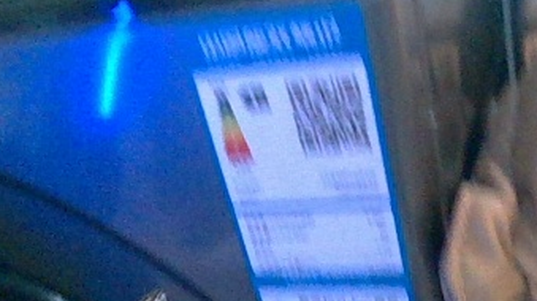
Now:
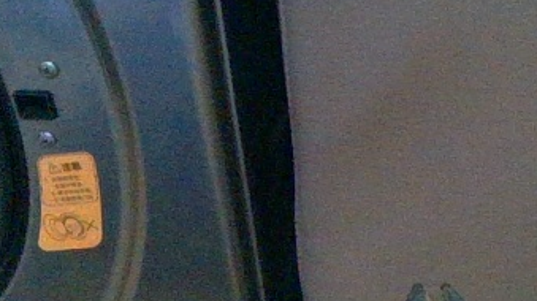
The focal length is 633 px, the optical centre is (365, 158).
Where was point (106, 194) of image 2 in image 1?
out of view
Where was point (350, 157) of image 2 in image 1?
out of view
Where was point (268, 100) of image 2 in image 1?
out of view
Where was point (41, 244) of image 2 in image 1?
out of view
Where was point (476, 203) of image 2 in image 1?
out of view
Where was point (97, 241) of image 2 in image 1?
out of view
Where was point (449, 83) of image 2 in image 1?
out of view
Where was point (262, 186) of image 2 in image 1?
out of view
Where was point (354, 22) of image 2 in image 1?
out of view
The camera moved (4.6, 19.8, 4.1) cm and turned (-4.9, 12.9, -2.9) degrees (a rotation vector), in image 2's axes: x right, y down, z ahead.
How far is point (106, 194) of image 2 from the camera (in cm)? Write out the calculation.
In image 1: out of view, so can't triangulate
Estimated depth ≈ 33.2 cm
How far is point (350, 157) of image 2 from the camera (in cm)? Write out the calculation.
In image 1: out of view, so can't triangulate
Estimated depth ≈ 33.0 cm
